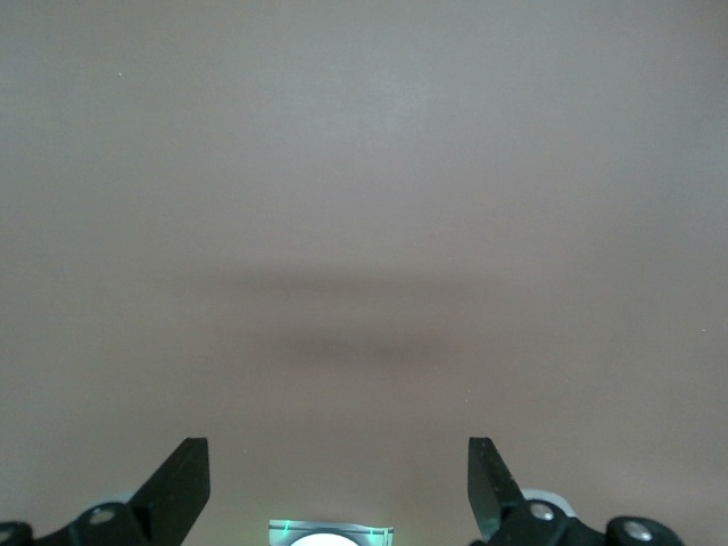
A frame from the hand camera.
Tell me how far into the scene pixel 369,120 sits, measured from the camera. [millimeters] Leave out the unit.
551
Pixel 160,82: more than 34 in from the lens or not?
no
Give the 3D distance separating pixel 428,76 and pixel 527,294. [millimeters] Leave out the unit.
312
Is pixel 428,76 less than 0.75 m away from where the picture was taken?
yes
